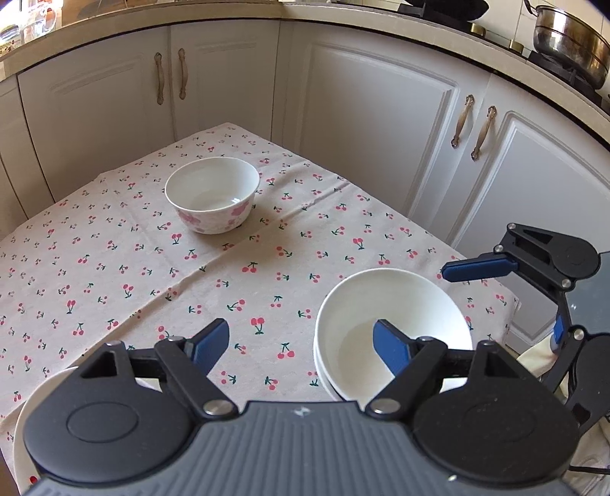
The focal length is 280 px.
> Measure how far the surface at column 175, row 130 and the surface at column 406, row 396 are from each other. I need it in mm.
Roughly 822 mm.
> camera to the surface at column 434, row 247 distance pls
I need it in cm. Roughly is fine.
Looks like 34 cm.
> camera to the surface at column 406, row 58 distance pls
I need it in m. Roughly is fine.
Its depth is about 0.53 m.
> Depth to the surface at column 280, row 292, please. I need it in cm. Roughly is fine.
Its depth is about 28 cm.
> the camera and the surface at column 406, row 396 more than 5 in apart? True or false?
False
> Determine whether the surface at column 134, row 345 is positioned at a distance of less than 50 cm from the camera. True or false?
True
